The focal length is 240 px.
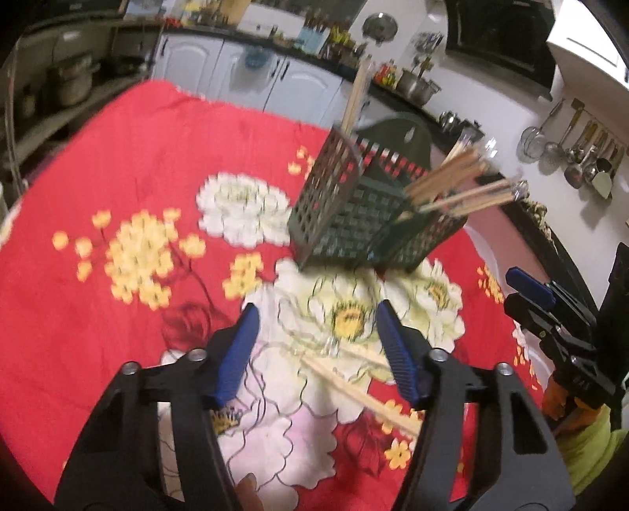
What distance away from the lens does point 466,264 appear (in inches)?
15.76

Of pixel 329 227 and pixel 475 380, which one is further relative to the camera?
pixel 329 227

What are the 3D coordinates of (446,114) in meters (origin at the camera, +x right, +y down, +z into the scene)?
(0.704, -0.719, 1.000)

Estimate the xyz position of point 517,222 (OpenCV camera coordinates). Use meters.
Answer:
(0.467, -0.064, 0.410)

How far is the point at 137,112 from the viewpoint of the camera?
10.72 inches

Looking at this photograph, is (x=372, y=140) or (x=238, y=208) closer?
(x=372, y=140)

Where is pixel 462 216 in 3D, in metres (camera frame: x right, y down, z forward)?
(0.172, -0.039, 0.244)

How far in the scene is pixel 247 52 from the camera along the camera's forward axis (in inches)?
40.90

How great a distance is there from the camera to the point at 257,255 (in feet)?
0.71

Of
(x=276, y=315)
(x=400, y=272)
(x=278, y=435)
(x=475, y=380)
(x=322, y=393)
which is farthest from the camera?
(x=400, y=272)

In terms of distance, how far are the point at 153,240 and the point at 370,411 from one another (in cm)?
22.8

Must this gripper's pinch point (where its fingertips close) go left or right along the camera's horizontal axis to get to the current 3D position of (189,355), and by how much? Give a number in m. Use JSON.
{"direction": "left", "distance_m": 0.046}

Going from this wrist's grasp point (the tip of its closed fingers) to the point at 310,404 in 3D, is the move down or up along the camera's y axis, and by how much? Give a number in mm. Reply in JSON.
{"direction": "down", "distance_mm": 73}

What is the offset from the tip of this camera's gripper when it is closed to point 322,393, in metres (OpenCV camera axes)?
(0.006, 0.069, 0.023)

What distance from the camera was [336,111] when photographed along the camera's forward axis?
135.8cm

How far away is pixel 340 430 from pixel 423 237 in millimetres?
212

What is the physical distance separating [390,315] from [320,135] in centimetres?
47.8

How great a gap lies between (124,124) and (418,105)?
4.705 feet

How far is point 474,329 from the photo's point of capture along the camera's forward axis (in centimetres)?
29.0

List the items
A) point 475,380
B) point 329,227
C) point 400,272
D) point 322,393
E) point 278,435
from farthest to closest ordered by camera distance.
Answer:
1. point 400,272
2. point 329,227
3. point 322,393
4. point 278,435
5. point 475,380

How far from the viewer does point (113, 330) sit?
0.12 metres

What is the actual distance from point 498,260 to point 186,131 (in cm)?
69.3

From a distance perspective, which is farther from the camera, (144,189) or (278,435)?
(144,189)

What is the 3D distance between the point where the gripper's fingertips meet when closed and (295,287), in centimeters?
8.0

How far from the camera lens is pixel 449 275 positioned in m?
0.35

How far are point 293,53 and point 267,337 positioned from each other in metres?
1.61

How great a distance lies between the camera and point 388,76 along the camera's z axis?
141.9cm
